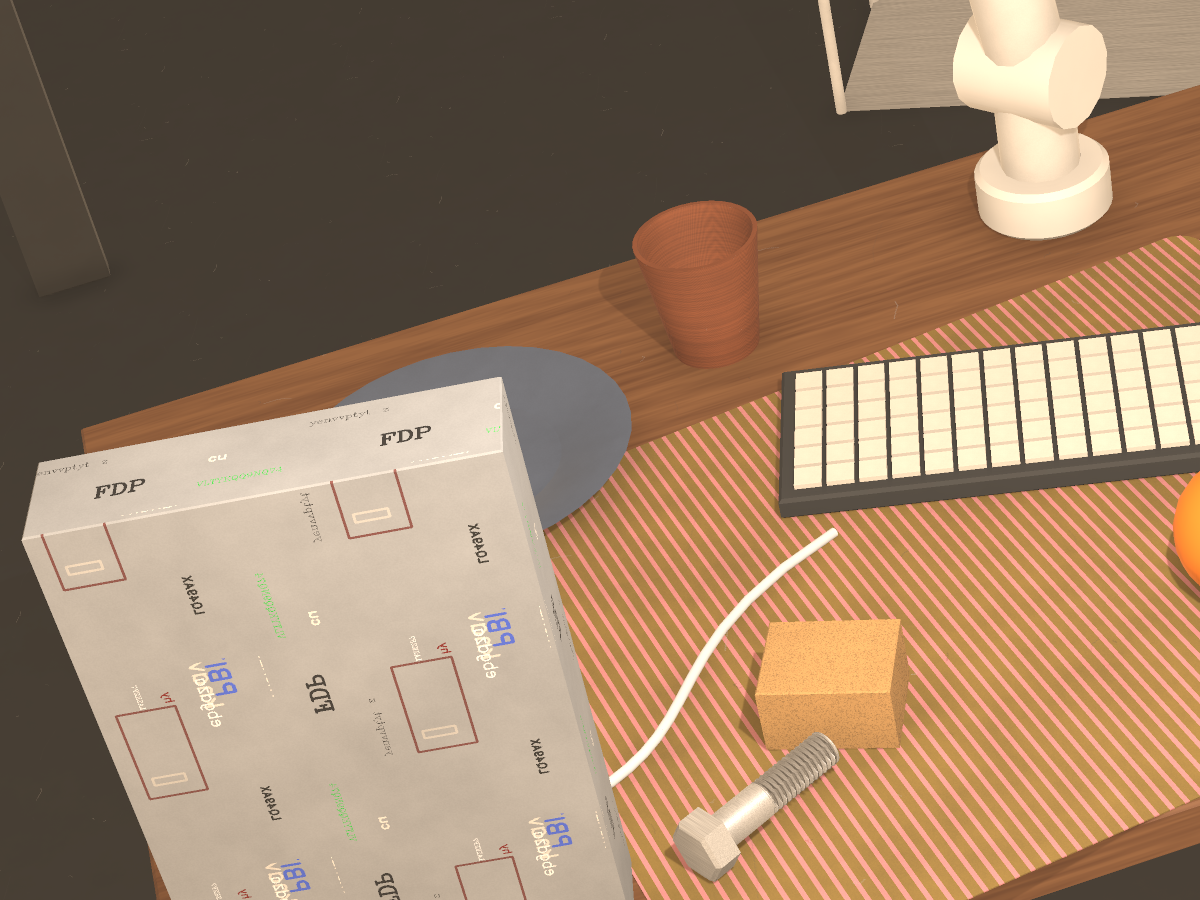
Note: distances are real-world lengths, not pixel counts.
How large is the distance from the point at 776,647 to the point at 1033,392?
0.27 meters

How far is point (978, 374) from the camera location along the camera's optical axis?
5.236 ft

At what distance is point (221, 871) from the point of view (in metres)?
1.27

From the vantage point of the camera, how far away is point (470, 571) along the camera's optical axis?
1167 millimetres

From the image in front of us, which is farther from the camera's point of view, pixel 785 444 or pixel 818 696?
pixel 785 444

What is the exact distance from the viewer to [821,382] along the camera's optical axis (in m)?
1.62

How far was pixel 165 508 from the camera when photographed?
3.754 feet

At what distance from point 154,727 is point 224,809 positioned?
0.06 meters

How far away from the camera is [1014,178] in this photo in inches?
68.00

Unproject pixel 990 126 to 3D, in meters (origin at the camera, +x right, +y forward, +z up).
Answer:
(0.448, 3.070, 0.371)

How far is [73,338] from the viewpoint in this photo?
309.4 cm

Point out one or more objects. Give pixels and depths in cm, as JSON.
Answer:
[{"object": "keyboard", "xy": [991, 421], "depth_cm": 155.7}, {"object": "bolt", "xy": [750, 808], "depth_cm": 133.3}]

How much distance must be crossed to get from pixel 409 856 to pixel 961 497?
0.43 meters

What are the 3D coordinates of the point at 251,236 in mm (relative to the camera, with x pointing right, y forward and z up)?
(-417, 3201, 256)

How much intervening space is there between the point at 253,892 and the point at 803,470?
0.44 m

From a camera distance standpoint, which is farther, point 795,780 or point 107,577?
point 795,780

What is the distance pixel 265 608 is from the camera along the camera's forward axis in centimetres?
117.5

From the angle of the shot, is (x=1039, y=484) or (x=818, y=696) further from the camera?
(x=1039, y=484)
